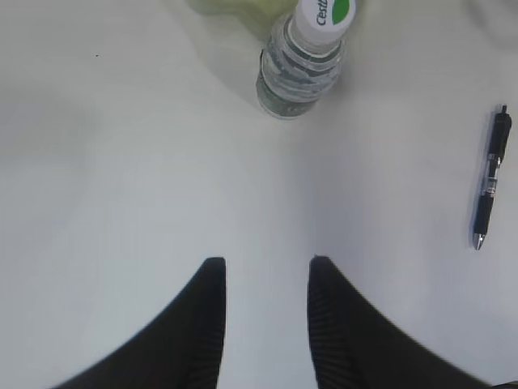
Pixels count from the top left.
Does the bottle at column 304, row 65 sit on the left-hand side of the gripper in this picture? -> No.
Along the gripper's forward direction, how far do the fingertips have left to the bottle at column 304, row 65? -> 6.9in.
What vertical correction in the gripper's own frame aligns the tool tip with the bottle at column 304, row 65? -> Up: 2.1in.
